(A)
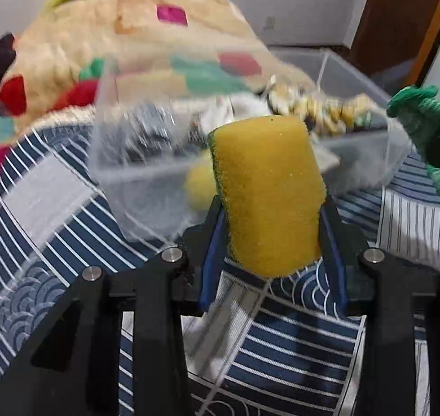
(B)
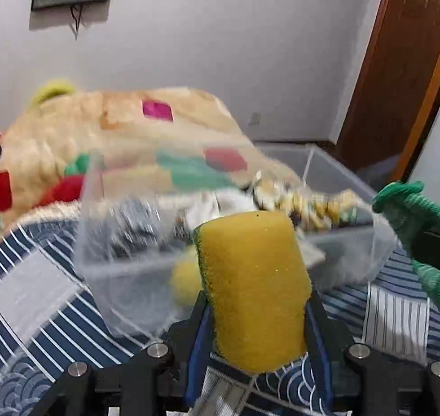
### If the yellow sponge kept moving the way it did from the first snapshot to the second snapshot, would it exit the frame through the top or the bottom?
the bottom

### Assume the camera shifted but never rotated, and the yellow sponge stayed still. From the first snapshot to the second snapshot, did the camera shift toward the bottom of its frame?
no

